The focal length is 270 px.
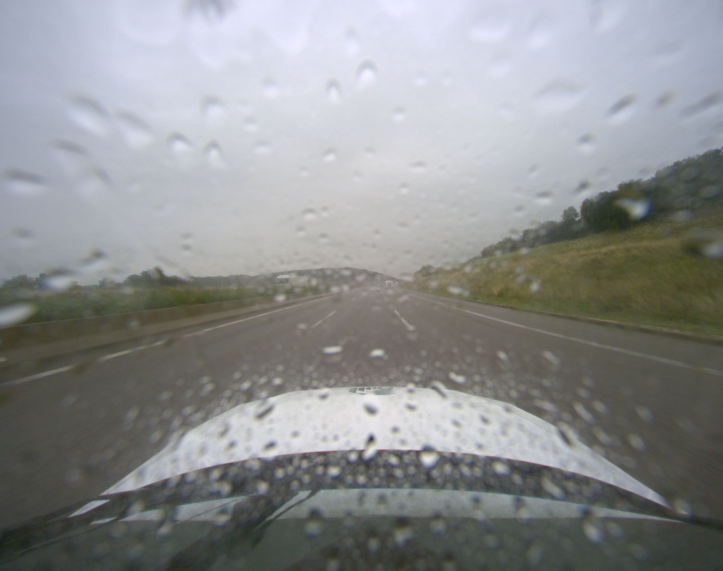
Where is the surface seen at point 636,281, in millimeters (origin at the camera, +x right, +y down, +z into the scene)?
(13784, -211, 13449)

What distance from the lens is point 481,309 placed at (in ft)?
51.1

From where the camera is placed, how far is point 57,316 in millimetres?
6967

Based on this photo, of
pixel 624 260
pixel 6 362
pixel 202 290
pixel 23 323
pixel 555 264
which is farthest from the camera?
pixel 555 264

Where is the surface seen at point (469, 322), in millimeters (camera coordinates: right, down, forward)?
(4134, 1390, 10387)

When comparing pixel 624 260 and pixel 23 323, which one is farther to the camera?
pixel 624 260

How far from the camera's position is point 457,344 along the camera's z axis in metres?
6.65

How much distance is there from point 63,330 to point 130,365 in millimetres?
2618

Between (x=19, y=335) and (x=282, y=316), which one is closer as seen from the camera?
(x=19, y=335)

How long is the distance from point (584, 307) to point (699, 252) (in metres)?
5.12

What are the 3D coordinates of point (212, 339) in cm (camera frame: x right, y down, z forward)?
(-436, 155, 816)

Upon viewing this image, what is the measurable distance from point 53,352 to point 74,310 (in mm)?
1492

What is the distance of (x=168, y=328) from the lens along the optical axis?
9679 mm

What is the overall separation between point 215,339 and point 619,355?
32.6ft

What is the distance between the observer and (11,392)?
4.22m

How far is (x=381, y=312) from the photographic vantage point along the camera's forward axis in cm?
1465

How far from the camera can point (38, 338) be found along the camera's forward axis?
20.0ft

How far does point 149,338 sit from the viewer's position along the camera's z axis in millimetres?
8468

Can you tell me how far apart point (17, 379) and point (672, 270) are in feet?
72.5

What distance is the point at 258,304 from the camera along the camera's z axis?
1716 cm

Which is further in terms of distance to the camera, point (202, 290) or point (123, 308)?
point (202, 290)

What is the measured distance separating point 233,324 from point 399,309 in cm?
894

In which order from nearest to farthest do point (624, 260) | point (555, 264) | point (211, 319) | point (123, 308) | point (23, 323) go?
point (23, 323) < point (123, 308) < point (211, 319) < point (624, 260) < point (555, 264)
